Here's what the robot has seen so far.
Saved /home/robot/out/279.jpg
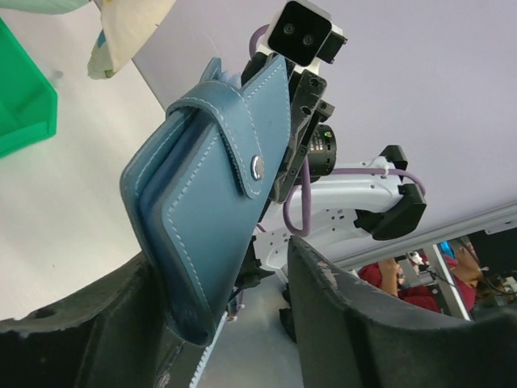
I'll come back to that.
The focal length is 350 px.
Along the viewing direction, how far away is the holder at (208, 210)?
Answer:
~10.9 cm.
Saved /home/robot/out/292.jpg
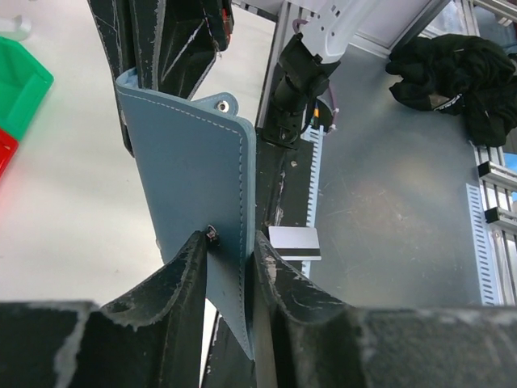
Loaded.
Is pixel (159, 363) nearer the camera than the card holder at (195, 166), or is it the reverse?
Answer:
Pixel (159, 363).
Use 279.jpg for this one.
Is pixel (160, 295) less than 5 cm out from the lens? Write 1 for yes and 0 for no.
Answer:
0
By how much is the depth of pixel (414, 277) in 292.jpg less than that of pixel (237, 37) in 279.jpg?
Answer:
18.8 cm.
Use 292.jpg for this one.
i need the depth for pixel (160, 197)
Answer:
~16.5 cm.
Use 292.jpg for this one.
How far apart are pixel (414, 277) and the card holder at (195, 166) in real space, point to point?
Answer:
~58.6 cm.
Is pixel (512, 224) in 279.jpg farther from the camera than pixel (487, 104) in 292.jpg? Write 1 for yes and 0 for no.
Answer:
1
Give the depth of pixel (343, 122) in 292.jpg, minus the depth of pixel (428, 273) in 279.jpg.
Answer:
-39.6 cm.
